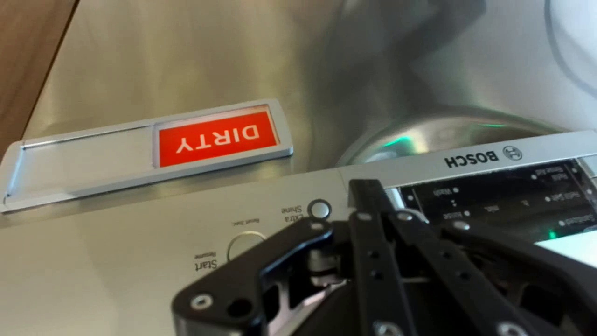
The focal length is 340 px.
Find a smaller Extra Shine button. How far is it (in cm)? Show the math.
Pixel: (320, 208)
Edge pixels: (308, 205), (331, 211)
Size in pixels = sqrt((331 - 308)**2 + (211 - 205)**2) = 24 px
Real size ~ 1.3 cm
Distance = focal length * real size / size in pixels = 340 * 1.3 / 24 = 18.4 cm
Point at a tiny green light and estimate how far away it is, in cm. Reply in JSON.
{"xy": [552, 235], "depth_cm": 18.8}
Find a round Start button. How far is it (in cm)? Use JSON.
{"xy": [243, 241], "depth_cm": 17.9}
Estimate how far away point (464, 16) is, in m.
0.357
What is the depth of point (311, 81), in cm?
27.7
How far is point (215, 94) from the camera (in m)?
0.264
